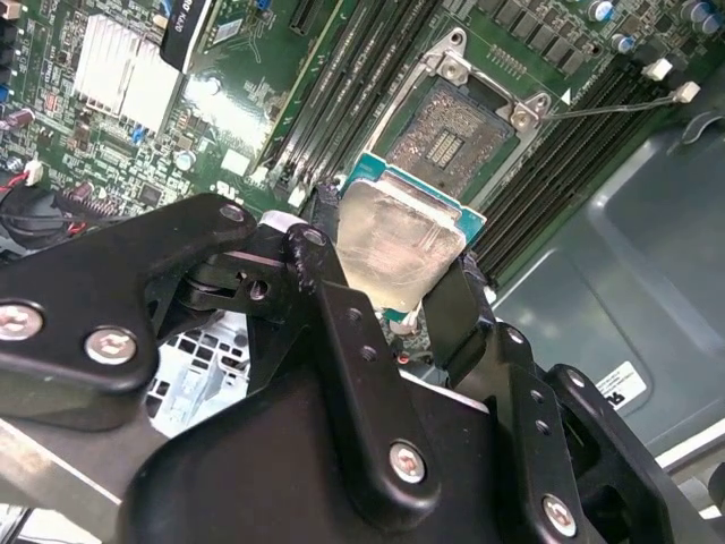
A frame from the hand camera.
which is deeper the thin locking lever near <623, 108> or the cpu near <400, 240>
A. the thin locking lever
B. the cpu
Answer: A
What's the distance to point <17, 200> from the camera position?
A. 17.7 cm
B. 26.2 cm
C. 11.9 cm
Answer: B
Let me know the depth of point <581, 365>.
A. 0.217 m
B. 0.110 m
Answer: A
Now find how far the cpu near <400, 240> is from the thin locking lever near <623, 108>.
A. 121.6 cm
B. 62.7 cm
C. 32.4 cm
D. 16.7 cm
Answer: D
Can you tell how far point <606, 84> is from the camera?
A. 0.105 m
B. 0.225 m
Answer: B
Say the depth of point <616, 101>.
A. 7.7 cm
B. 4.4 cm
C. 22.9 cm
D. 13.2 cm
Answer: C
